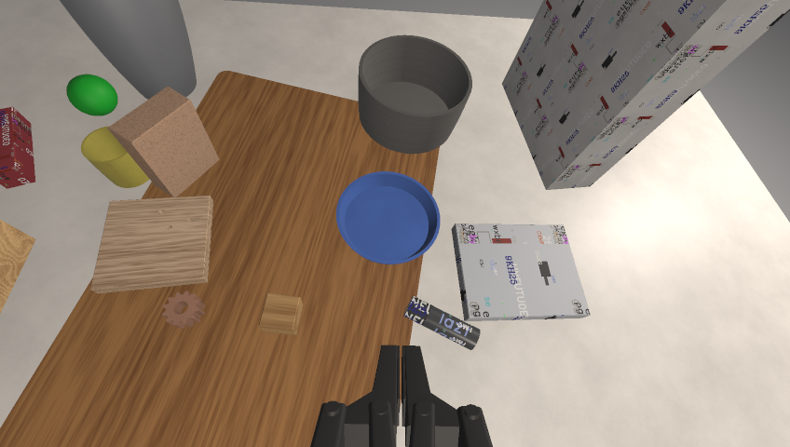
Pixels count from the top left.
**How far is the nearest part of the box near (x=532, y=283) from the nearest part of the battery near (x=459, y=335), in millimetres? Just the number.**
5

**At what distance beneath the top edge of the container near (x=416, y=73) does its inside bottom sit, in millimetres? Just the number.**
64

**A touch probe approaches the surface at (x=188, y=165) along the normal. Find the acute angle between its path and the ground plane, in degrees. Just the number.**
0

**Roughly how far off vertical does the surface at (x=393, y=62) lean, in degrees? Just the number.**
3

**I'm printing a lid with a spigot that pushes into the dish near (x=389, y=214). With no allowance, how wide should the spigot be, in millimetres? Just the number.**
102

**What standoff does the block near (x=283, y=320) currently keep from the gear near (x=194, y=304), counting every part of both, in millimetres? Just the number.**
55

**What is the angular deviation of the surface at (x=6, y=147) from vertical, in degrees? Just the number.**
90

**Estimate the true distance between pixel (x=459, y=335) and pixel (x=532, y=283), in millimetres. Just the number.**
99

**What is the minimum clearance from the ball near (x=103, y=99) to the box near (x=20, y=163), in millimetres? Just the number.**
48

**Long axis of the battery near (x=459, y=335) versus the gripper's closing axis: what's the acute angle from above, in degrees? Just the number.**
24

